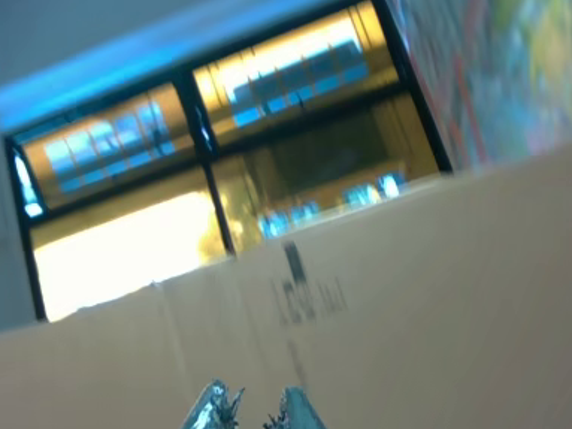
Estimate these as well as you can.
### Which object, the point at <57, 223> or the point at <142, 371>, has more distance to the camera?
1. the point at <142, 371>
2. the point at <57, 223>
2.

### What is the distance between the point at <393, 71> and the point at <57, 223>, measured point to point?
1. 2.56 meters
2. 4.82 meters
1.

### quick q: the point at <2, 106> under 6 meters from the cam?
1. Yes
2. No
1.

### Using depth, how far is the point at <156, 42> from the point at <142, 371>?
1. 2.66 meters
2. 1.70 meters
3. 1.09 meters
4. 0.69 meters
1.

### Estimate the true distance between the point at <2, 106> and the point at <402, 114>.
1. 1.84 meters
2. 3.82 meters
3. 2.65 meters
3.

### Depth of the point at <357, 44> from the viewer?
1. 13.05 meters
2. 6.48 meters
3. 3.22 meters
3.

